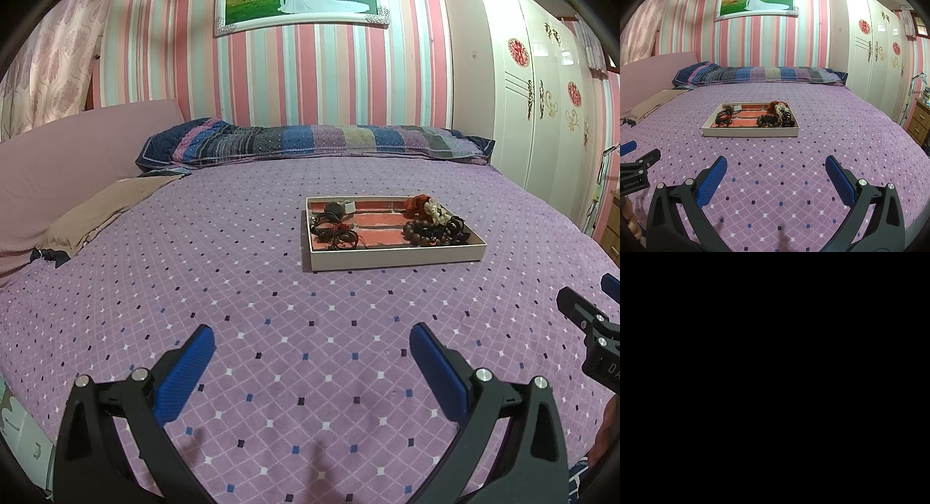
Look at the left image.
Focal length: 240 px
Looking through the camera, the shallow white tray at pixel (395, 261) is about 0.363 m away.
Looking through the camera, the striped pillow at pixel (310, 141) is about 1.151 m away.
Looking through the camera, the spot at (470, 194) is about 0.666 m away.
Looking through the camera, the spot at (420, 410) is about 0.175 m away.
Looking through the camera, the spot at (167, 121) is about 1.391 m away.
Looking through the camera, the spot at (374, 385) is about 0.206 m away.
